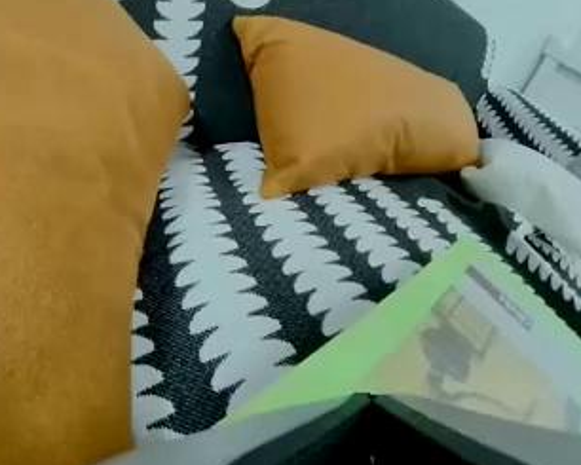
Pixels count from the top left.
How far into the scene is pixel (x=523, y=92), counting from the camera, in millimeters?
759 millimetres
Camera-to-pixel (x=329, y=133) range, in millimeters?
256 millimetres
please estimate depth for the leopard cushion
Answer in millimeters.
No leopard cushion in view
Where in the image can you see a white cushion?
(x=538, y=186)
